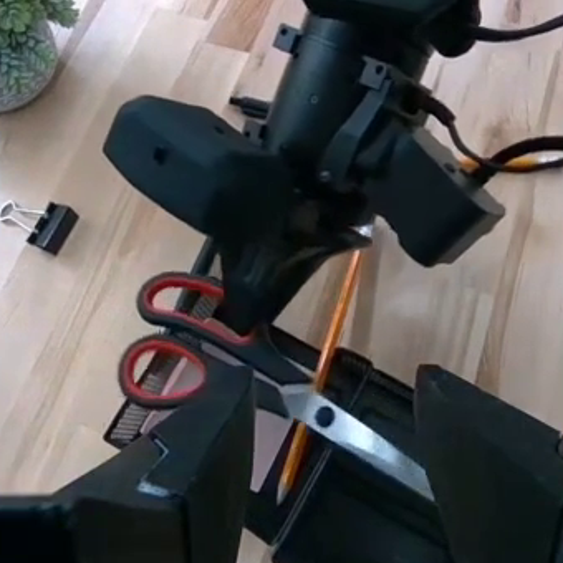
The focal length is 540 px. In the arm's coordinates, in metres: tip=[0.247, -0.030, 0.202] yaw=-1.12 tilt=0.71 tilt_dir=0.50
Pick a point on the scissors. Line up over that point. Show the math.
Scissors: pixel (287, 396)
Where the gripper would land: (332, 461)
Error right in the image ~ -0.023 m
Error up in the image ~ 0.030 m
Image right, in the arm's axes = (cos(yaw), sin(yaw)) = (cos(-1.12), sin(-1.12)) = (0.436, -0.900)
Image up, in the arm's axes = (-sin(yaw), cos(yaw)) = (0.900, 0.436)
Move = error right * image right + error up * image up = -0.023 * (0.436, -0.900) + 0.030 * (0.900, 0.436) = (0.017, 0.034) m
New position = tip + move = (0.247, -0.030) + (0.017, 0.034) = (0.264, 0.004) m
Distance to move = sqrt(0.017**2 + 0.034**2) = 0.038 m
Lined up before moving (within 0.02 m)? 0.038 >= 0.02, so no
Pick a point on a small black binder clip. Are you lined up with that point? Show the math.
Small black binder clip: pixel (55, 219)
Where the gripper would land: (332, 461)
Error right in the image ~ -0.182 m
Error up in the image ~ 0.155 m
Image right, in the arm's axes = (cos(yaw), sin(yaw)) = (cos(-1.12), sin(-1.12)) = (0.436, -0.900)
Image up, in the arm's axes = (-sin(yaw), cos(yaw)) = (0.900, 0.436)
Move = error right * image right + error up * image up = -0.182 * (0.436, -0.900) + 0.155 * (0.900, 0.436) = (0.060, 0.231) m
New position = tip + move = (0.247, -0.030) + (0.060, 0.231) = (0.307, 0.201) m
Distance to move = sqrt(0.060**2 + 0.231**2) = 0.239 m
Lined up (within 0.02 m)? 0.239 >= 0.02, so no
